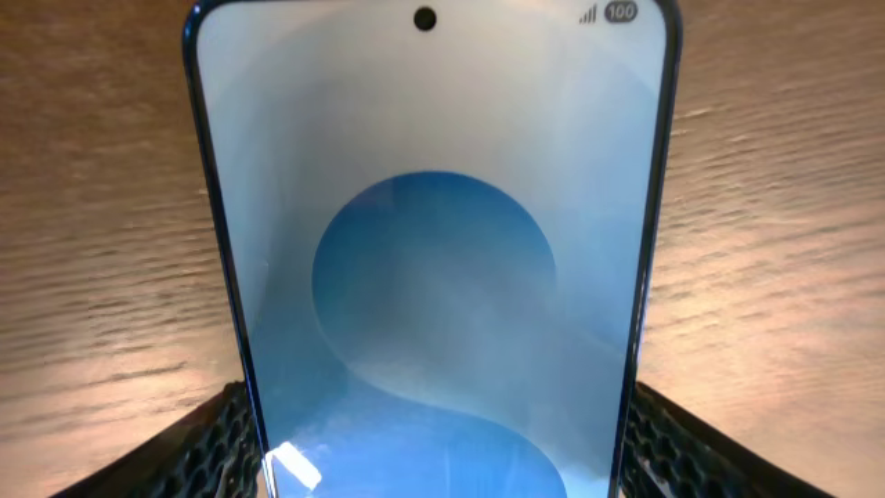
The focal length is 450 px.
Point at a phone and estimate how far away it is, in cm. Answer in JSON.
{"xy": [434, 132], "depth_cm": 7.0}
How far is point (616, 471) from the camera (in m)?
0.09
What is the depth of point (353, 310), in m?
0.08
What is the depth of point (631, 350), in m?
0.08
